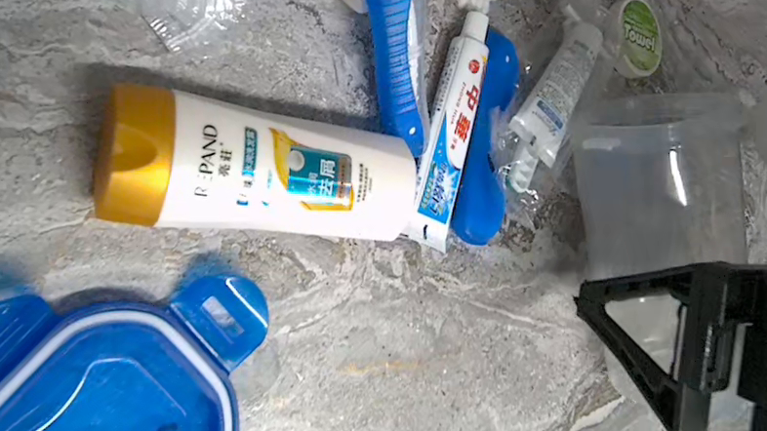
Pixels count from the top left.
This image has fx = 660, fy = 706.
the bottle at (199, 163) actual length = 118 millimeters
